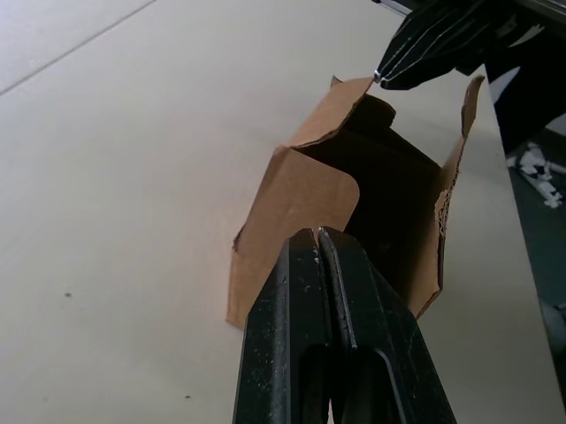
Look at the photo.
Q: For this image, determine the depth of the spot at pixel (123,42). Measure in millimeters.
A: 276 mm
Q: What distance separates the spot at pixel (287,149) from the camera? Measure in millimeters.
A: 113 mm
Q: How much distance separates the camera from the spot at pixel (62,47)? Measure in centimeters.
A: 25.3 cm
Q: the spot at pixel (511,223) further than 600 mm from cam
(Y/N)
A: N
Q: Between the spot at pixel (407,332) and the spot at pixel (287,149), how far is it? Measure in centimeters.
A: 6.9 cm
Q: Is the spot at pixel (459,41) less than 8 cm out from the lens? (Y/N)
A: N
